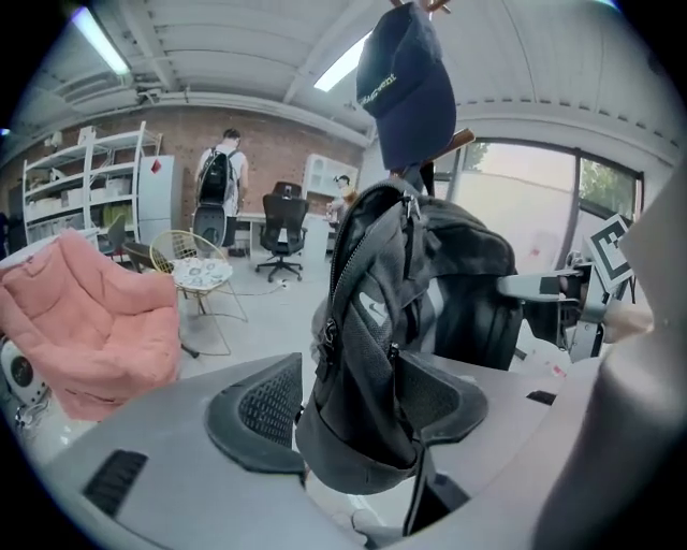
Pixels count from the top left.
The camera's distance to pixel <366, 172> comes out to three hundred twenty-four centimetres.
The camera's distance to pixel <278, 193> comes out to one hundred fifty-nine centimetres.
The camera's distance to pixel <216, 309> comes out to one hundred twenty-two centimetres.
The camera's distance to pixel <391, 148> comes out to eighteen centimetres.
